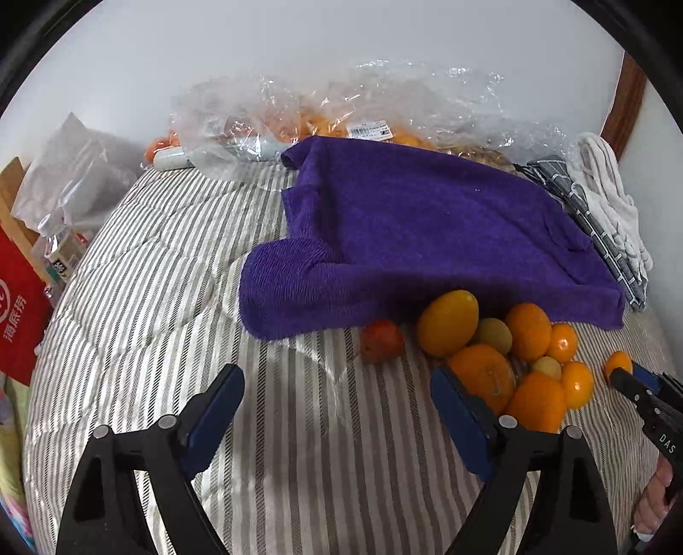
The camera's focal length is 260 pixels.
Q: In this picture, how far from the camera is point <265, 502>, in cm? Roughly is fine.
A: 9 centimetres
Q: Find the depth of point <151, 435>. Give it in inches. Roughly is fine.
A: 2 inches
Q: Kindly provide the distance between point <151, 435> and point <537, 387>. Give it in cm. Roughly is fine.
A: 16 centimetres
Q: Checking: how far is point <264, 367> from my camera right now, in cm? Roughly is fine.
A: 13 centimetres
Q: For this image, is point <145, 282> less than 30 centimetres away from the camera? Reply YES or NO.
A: YES
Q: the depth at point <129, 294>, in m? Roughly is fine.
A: 0.15 metres
